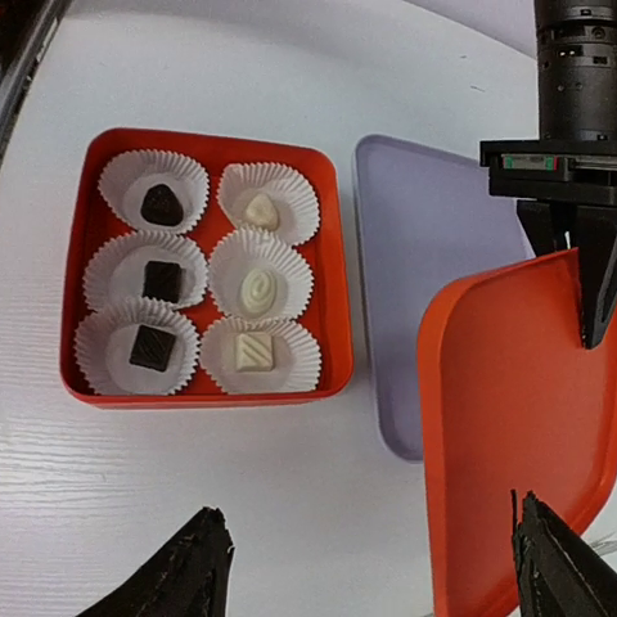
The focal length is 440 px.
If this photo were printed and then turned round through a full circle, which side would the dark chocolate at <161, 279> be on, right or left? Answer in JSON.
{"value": "left"}
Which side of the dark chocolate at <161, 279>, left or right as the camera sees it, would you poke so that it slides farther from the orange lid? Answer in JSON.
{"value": "right"}
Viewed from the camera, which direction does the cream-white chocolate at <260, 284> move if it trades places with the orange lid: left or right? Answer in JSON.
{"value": "right"}
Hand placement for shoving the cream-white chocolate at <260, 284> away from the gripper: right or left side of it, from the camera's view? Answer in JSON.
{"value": "right"}
